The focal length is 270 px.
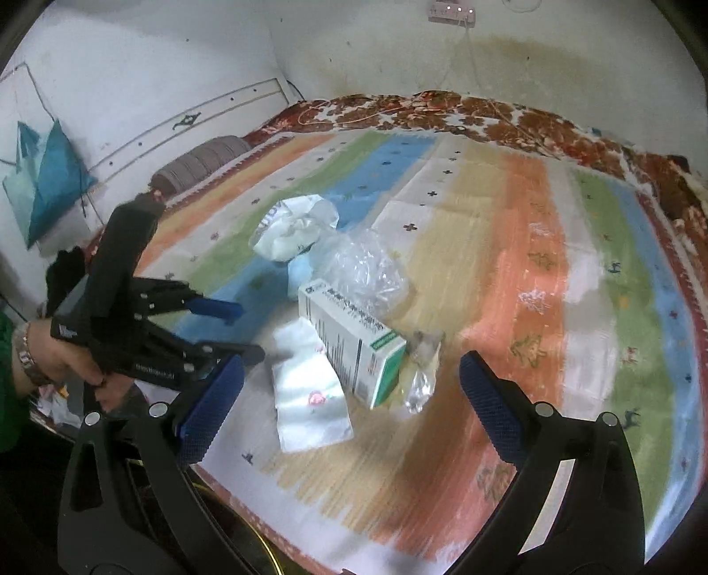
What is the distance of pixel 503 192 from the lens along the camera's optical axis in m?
0.418

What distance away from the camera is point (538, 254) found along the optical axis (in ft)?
0.972

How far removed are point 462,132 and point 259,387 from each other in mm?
823

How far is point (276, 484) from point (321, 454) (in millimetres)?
48

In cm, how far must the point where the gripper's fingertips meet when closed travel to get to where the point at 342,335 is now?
6.7

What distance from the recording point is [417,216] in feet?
1.296

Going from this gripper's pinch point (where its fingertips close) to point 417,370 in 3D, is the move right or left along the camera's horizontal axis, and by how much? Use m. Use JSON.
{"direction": "right", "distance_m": 0.048}

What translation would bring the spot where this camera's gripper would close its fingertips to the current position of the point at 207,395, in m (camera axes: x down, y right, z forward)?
(0.003, -0.050, -0.052)

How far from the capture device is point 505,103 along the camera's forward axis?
718 mm

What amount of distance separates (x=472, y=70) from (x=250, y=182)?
89.9cm

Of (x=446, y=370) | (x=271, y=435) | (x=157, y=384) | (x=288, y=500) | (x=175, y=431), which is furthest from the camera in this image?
(x=446, y=370)

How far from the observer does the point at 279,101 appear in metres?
1.187

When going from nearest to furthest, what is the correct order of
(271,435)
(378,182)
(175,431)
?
(175,431) → (271,435) → (378,182)

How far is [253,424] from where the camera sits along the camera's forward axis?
20.9 centimetres

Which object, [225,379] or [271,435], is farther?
[271,435]

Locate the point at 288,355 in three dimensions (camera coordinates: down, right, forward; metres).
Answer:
(0.071, -0.059, 0.244)

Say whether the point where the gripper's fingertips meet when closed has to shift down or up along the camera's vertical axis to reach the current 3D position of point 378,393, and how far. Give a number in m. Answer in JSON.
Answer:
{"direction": "down", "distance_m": 0.049}

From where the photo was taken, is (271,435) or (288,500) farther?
(271,435)

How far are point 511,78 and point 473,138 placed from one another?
39.2 centimetres

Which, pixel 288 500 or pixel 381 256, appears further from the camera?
pixel 381 256

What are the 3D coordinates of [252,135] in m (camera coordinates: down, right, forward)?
(-0.641, -0.437, 1.033)

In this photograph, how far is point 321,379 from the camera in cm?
21.7

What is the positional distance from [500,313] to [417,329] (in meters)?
0.094

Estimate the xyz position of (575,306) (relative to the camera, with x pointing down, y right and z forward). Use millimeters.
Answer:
(32, 267, 242)

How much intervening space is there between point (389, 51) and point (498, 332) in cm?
116.7

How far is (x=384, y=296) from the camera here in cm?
24.2

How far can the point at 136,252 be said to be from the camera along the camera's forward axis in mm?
124
